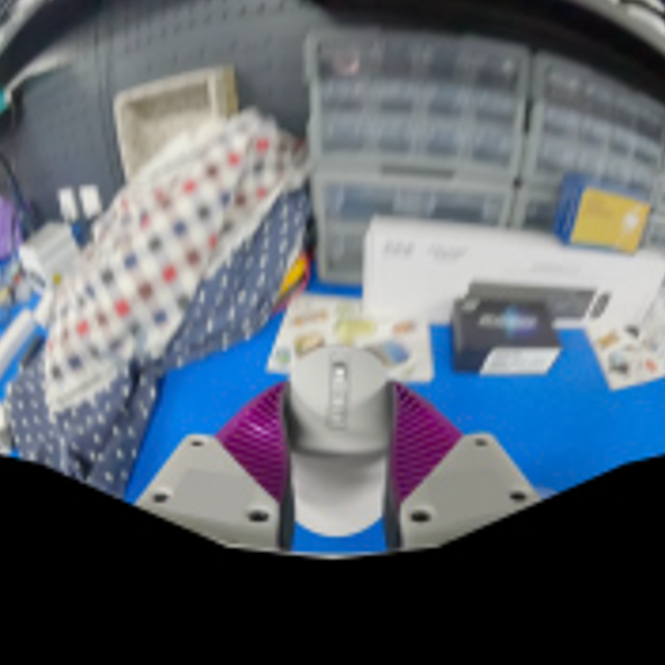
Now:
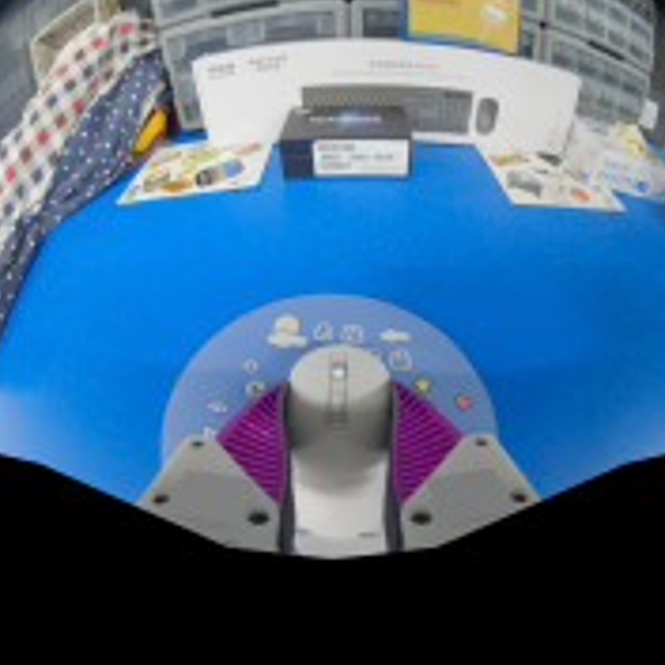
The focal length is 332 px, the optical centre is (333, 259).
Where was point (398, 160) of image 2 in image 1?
[546, 363]
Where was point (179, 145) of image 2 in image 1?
[321, 299]
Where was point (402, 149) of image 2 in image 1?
[552, 355]
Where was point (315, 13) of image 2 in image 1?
[485, 195]
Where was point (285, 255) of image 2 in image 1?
hidden
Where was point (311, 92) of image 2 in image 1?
[479, 287]
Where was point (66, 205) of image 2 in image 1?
[194, 353]
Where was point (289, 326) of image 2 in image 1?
hidden
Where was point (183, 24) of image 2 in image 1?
[344, 170]
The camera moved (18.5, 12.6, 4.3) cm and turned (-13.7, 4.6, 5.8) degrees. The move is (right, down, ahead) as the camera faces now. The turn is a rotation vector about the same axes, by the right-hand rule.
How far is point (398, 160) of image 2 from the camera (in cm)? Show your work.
Same point in image 1: (546, 363)
Lens distortion: too large to triangulate
Estimated depth ≈ 34.5 cm
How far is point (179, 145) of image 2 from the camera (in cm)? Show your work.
Same point in image 1: (321, 299)
Lens distortion: too large to triangulate
Estimated depth ≈ 46.7 cm
